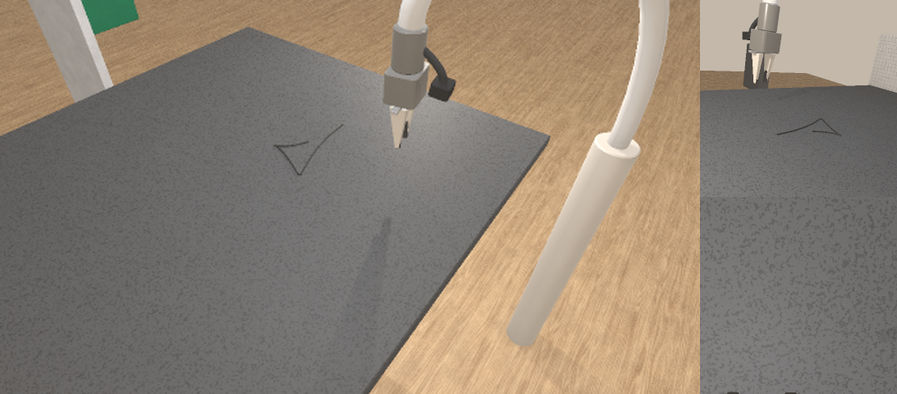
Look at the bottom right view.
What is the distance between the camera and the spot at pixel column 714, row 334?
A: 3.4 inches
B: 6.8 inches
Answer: B
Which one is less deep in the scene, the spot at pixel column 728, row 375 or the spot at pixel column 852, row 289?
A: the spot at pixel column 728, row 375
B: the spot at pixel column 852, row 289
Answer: A
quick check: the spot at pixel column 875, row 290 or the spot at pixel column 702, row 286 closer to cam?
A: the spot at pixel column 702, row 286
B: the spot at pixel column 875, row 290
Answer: A
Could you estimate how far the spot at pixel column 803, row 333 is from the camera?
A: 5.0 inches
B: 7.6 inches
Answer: B
